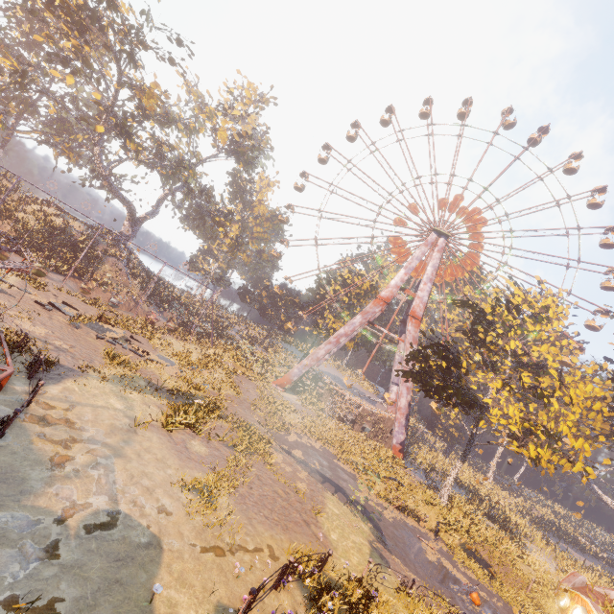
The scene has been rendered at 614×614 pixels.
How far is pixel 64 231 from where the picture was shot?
3062 centimetres

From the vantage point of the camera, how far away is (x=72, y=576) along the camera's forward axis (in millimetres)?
6184

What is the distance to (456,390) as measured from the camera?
20.8 meters

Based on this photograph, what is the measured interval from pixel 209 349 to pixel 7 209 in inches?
919

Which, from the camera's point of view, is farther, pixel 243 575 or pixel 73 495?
pixel 243 575

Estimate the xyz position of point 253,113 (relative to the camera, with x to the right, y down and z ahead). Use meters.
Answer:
(-8.76, -31.80, 50.50)

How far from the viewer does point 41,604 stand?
550 centimetres

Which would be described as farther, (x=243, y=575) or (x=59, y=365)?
(x=59, y=365)

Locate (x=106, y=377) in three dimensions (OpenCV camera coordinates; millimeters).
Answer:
(-9227, 3237, 14094)

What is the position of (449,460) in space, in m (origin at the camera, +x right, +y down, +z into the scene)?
(24.90, 26.91, 53.66)

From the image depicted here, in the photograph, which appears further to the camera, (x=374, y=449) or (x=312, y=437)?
(x=374, y=449)

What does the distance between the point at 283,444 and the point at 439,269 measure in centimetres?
3034

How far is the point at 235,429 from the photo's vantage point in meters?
17.4

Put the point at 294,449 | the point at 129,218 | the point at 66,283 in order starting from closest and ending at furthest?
the point at 294,449 → the point at 66,283 → the point at 129,218

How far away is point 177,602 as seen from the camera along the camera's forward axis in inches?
268

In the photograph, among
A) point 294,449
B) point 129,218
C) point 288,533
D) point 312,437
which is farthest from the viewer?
point 129,218

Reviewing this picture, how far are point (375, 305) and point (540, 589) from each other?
2629 cm

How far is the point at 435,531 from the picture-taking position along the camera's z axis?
841 inches

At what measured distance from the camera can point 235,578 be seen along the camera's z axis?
27.0 feet

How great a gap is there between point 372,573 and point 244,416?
11123mm

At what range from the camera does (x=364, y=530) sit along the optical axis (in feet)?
50.9

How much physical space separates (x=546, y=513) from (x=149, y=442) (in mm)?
73811

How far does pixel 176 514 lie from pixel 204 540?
1143 millimetres
